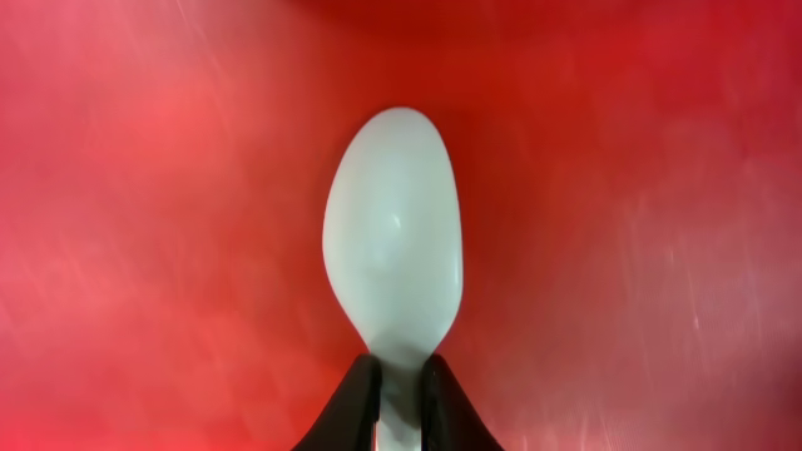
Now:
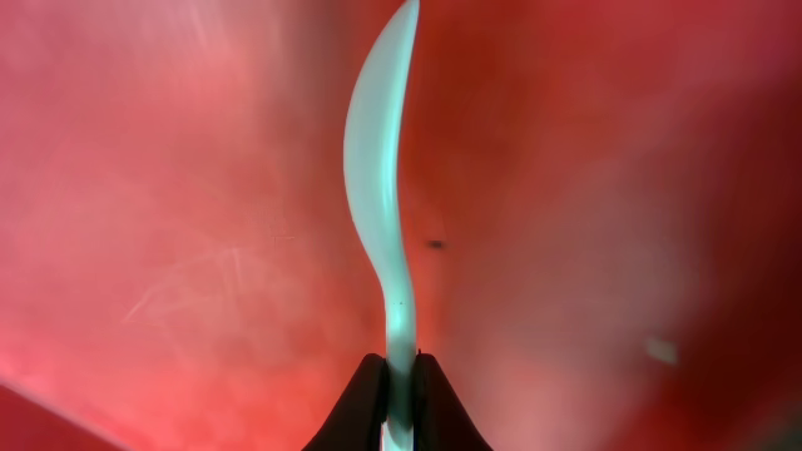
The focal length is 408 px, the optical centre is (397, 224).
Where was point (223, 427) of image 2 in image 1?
out of view
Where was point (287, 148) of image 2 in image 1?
hidden
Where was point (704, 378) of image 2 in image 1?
out of view
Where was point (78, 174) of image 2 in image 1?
[119, 408]
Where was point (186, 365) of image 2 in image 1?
out of view
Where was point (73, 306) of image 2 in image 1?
out of view
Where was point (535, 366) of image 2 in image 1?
out of view
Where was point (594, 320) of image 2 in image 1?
out of view
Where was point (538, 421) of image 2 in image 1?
out of view
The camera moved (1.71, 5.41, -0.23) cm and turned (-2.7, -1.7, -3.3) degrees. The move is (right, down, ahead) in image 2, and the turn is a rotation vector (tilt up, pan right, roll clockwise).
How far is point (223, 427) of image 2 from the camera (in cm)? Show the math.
Same point in image 1: out of view, so can't triangulate
Depth by eye ≈ 13.2 cm
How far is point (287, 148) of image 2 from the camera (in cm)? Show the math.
Same point in image 1: hidden, so can't triangulate
Depth by eye ≈ 10.6 cm
